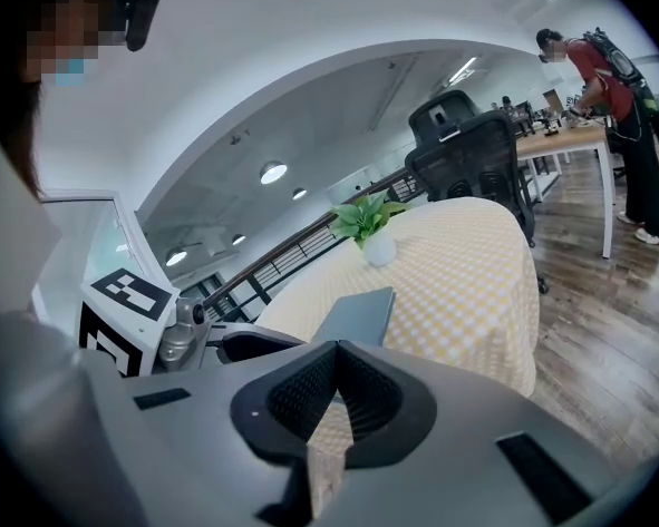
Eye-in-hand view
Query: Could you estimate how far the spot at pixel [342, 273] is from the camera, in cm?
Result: Looks like 58.7 cm.
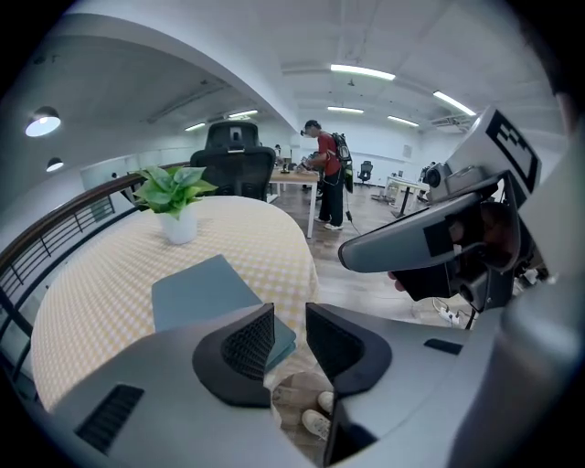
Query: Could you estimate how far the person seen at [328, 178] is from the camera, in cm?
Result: Looks like 176.1 cm.
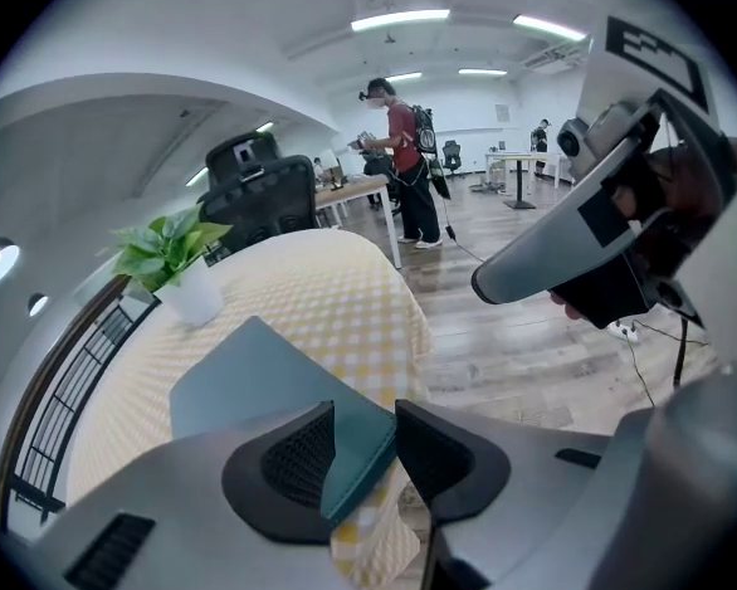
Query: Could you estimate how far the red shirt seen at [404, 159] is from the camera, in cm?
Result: Looks like 145.2 cm.
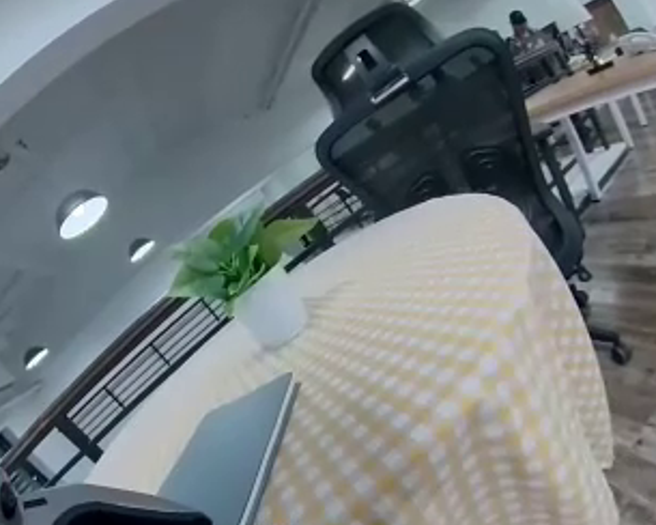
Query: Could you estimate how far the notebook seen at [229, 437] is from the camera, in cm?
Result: Looks like 26.4 cm.
